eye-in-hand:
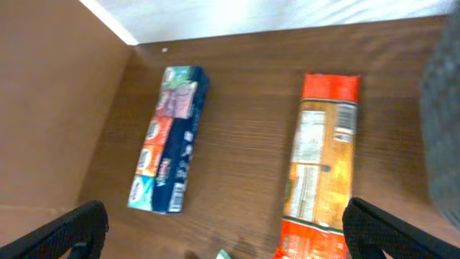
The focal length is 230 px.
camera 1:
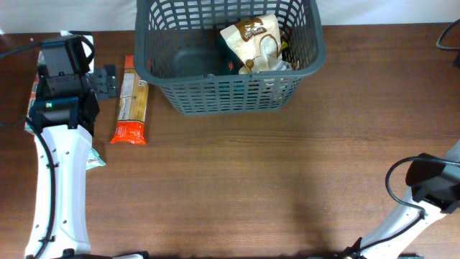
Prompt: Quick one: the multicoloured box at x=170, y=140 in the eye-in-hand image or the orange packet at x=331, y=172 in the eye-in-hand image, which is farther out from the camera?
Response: the multicoloured box

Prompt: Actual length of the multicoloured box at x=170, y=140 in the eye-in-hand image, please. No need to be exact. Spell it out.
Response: twenty-six centimetres

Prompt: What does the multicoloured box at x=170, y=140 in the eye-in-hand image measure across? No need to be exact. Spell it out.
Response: nine centimetres

